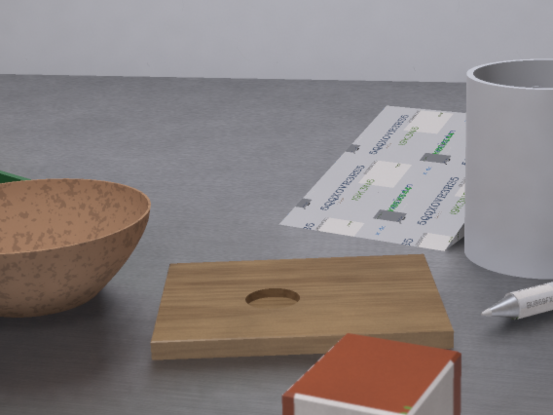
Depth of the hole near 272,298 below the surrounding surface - 0.4 cm
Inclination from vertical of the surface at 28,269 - 23°
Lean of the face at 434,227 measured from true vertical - 73°
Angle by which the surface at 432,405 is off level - 90°
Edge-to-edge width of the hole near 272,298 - 2.4 cm
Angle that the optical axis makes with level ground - 18°
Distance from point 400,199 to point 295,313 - 15.6 cm
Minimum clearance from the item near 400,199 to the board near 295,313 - 2.8 cm
